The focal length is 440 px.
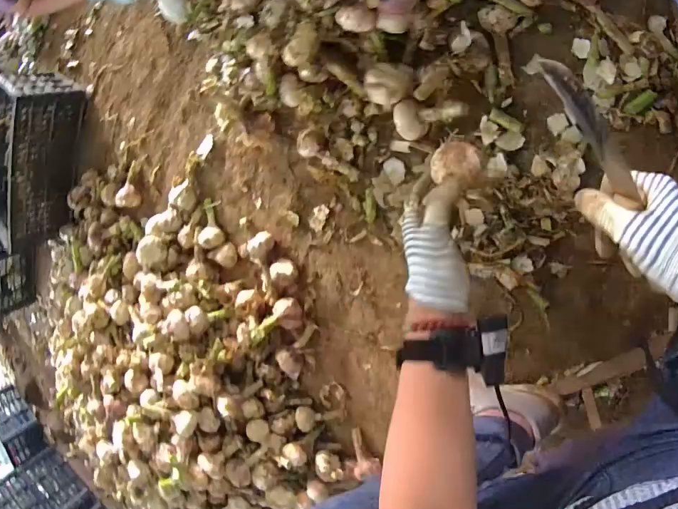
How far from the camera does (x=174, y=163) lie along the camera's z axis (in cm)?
85.2

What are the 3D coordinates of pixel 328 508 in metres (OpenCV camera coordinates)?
(-0.024, 0.294, 0.448)

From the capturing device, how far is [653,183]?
0.819 ft

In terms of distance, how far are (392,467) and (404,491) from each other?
0.085 ft

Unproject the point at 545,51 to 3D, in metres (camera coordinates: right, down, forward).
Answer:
(0.267, -0.279, 0.497)

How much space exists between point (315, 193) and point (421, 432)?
459 mm

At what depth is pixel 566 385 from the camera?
557mm

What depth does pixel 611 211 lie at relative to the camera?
0.26 meters

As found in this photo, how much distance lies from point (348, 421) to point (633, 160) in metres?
0.66

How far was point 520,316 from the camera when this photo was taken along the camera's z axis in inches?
23.35

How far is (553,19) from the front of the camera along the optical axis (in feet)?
1.57

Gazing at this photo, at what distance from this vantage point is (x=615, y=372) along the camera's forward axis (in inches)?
21.53

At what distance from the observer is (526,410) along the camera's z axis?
53.8 cm

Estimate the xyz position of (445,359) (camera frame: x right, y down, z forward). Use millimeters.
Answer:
(93, 94, 375)

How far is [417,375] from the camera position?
368 mm
